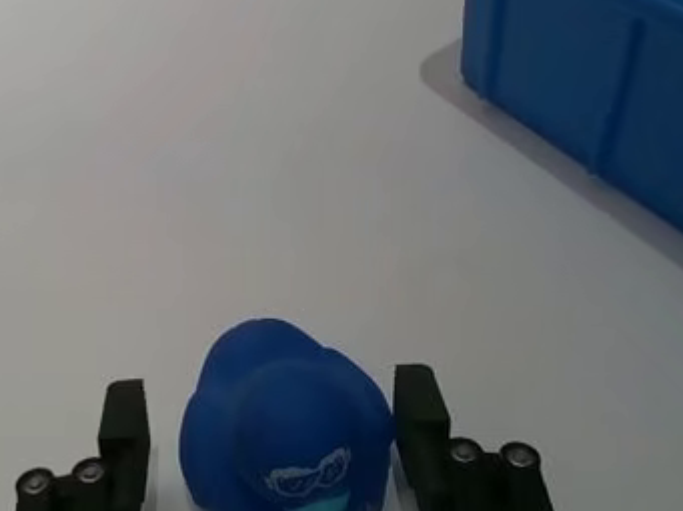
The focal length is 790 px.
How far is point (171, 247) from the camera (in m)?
0.235
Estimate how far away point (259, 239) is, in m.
0.233
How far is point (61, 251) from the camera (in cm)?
23.8
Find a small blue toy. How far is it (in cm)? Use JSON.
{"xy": [289, 439], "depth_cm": 14.4}
